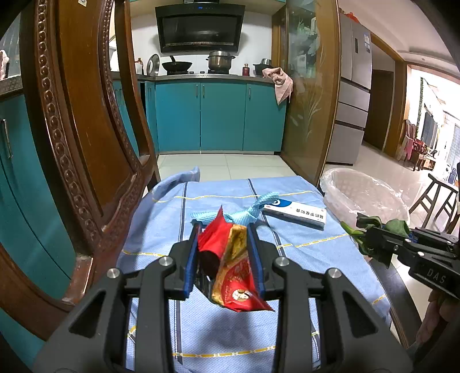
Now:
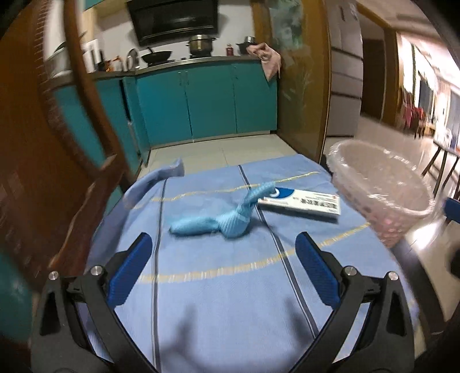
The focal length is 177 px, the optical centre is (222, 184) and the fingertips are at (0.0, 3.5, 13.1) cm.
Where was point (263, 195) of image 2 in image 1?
[268, 202]
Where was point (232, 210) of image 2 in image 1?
[244, 210]
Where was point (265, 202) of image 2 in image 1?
[268, 208]
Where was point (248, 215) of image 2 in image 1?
[256, 215]
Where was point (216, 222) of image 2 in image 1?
[231, 218]
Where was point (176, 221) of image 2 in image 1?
[198, 215]
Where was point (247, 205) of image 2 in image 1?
[257, 207]
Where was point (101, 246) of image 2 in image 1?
[133, 227]
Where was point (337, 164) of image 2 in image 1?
[327, 186]
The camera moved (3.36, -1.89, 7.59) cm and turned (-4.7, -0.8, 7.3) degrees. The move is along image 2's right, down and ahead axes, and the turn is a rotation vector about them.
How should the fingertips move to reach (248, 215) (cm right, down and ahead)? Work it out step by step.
Same point in image 1: (256, 215)
Lens distortion: small
With the camera's turn undone = (256, 215) rotated by (4.7, 0.8, -7.3) degrees = (261, 196)
Parallax in y = 196 - 215 = -19 px
Pixels from centre = 196 - 184 = 12 px
Depth = (focal length * move down - pixels from centre * move ahead) / parallax = (177 * (-1.89) - 12 * 7.59) / (-19) = (-334.53 - 91.08) / (-19) = -425.61 / (-19) = 22.4 cm
Right of the camera = (x - centre x) * depth / focal length = (248 - 222) * 22.4 / 177 = 3.3 cm
Down from the camera = (y - centre y) * depth / focal length = (215 - 184) * 22.4 / 177 = 3.9 cm
Offset = (right, down, depth) - fingertips = (3.3, 3.9, 22.4) - (0.0, 3.5, 13.1) = (3.3, 0.4, 9.3) cm
Would closing now pinch that exact spot? no
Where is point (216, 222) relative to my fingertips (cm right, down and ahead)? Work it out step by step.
Same point in image 1: (231, 218)
Lens distortion: small
With the camera's turn undone = (231, 218) rotated by (4.7, 0.8, -7.3) degrees = (237, 202)
Parallax in x = 237 - 216 = 21 px
Pixels from centre = 237 - 222 = 15 px
Depth = (focal length * move right - pixels from centre * move ahead) / parallax = (177 * 3.36 - 15 * 7.59) / 21 = (594.72 - 113.85) / 21 = 480.87 / 21 = 22.9 cm
Right of the camera = (x - centre x) * depth / focal length = (216 - 222) * 22.9 / 177 = -0.8 cm
Down from the camera = (y - centre y) * depth / focal length = (222 - 184) * 22.9 / 177 = 4.9 cm
Offset = (right, down, depth) - fingertips = (-0.8, 4.9, 22.9) - (0.0, 3.5, 13.1) = (-0.8, 1.4, 9.8) cm
Would closing now pinch that exact spot? no
